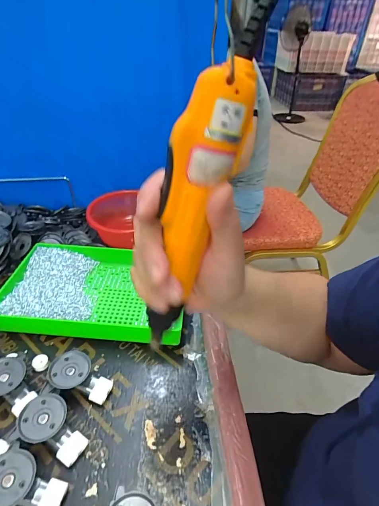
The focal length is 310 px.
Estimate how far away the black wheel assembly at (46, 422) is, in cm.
30.5
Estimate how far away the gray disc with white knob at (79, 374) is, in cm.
34.2
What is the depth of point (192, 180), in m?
0.197
